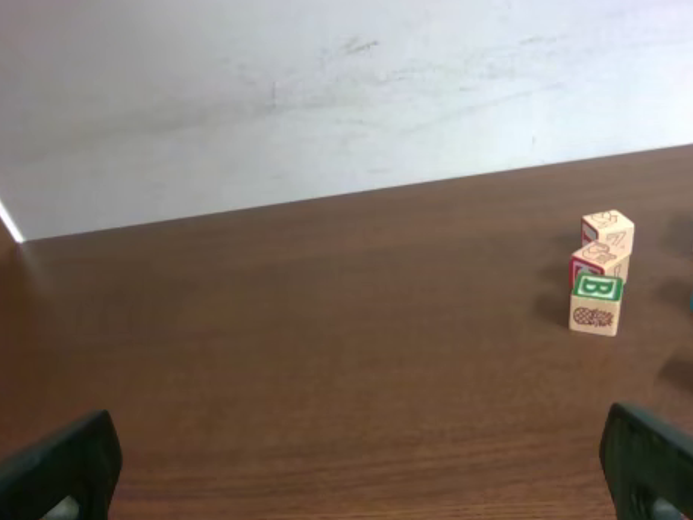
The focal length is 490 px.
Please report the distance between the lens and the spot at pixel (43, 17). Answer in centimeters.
55.2 cm
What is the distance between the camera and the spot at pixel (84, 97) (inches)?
23.4 in
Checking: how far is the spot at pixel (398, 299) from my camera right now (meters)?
0.422 m
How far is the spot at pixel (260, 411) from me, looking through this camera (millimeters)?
343 mm
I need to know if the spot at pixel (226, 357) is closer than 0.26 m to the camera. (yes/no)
no
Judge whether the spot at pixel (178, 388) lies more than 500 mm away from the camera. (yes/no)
no
